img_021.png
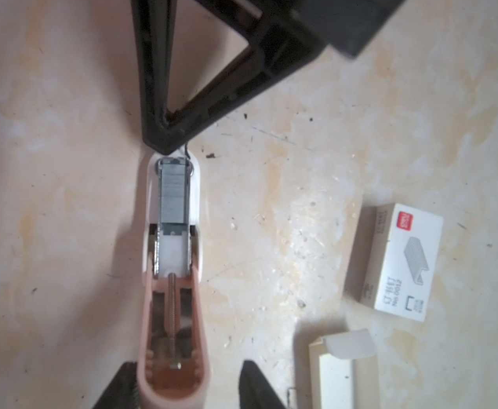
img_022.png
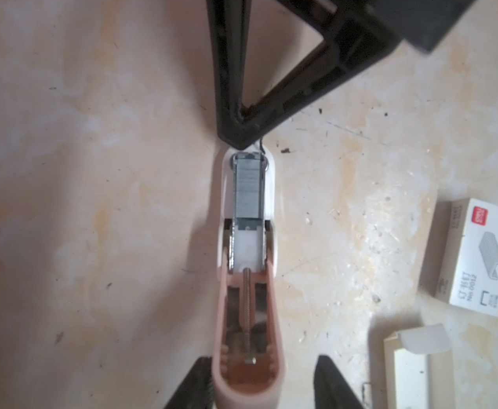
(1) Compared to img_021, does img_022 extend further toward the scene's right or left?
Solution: left
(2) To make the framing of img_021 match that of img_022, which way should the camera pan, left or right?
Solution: left
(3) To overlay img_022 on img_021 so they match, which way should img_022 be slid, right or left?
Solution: left
